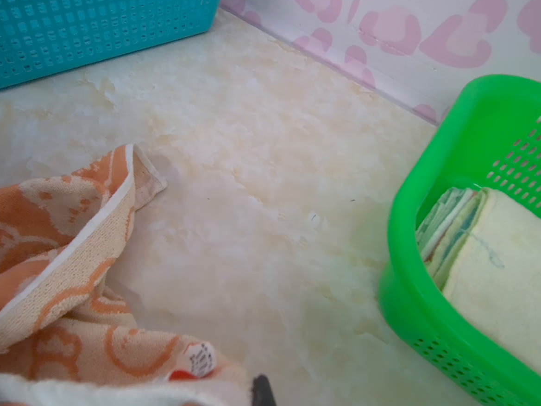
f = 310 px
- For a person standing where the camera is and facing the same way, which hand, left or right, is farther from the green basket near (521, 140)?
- Left
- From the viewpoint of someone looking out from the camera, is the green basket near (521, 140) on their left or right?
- Right
